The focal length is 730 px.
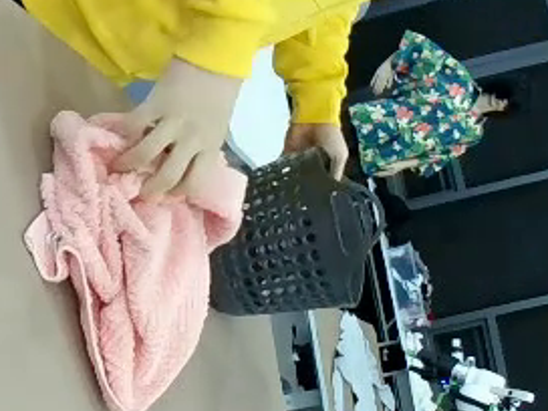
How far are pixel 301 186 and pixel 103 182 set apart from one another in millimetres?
314

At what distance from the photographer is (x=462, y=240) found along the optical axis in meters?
4.42

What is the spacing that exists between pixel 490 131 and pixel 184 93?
406.6cm

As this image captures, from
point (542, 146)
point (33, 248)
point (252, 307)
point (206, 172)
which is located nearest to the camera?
point (33, 248)

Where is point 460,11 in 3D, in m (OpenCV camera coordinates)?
(1.206, -1.267, 4.537)

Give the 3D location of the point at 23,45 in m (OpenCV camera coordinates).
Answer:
(-0.245, -0.161, 0.682)

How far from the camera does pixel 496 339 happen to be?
4.24 m

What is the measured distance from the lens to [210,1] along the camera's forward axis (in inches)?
25.58

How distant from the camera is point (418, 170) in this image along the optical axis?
10.853ft

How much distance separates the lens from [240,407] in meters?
1.02

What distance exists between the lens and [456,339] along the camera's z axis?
4.33 meters

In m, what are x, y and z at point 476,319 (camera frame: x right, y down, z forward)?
(1.240, 0.683, 4.314)

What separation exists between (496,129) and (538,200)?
519 mm

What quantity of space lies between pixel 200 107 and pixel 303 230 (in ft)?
1.00

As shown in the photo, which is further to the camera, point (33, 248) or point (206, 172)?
point (206, 172)

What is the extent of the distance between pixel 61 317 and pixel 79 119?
0.642ft

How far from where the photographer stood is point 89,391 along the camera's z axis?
0.65 metres

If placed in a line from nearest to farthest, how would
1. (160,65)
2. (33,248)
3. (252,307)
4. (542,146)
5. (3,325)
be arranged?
(3,325), (33,248), (160,65), (252,307), (542,146)

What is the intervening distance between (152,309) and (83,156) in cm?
16.1

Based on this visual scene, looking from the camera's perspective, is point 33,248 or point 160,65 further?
point 160,65

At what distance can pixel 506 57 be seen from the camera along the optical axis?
4383 millimetres

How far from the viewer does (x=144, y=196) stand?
70.6 centimetres

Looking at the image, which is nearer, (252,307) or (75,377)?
(75,377)
